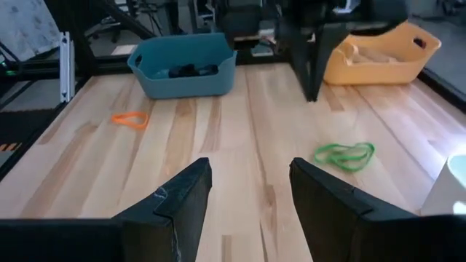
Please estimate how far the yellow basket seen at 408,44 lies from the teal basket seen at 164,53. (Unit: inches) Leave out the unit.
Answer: 21
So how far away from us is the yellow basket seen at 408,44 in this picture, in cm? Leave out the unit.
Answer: 49
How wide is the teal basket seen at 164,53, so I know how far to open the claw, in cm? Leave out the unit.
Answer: 19
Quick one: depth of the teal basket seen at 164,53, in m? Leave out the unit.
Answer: 0.53
